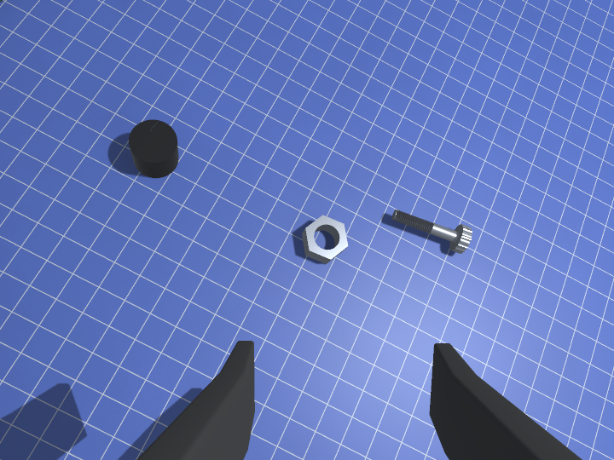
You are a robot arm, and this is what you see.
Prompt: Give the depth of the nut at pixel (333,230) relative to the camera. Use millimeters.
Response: Around 267 mm.

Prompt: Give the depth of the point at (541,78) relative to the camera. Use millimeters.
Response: Around 326 mm.

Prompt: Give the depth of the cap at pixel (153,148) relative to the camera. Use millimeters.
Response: Around 248 mm.

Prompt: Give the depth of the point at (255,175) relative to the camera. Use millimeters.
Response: Around 274 mm.

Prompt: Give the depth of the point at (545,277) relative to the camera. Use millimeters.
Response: Around 289 mm.

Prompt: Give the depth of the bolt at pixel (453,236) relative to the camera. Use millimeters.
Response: Around 275 mm.

